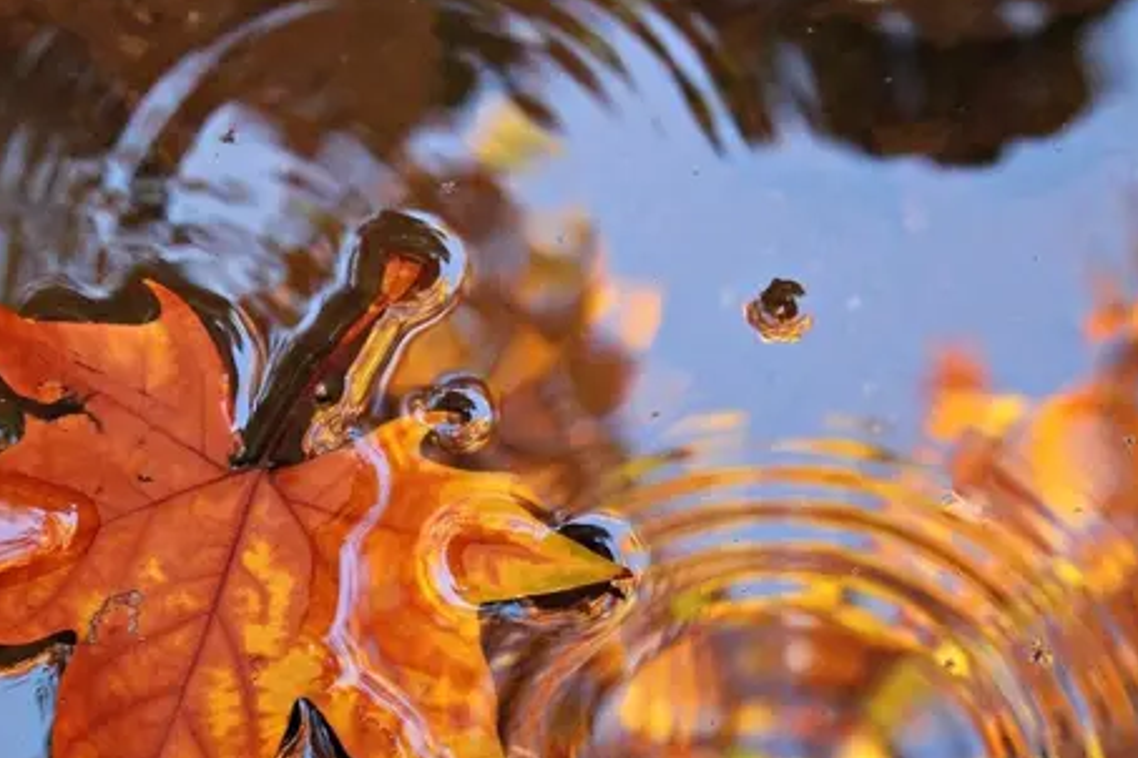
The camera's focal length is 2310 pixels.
<question>Please estimate the real-world length of the leaf stem at (342, 332), taking its longest visible dimension.
Options: 0.016 m | 0.056 m | 0.030 m</question>
<answer>0.056 m</answer>
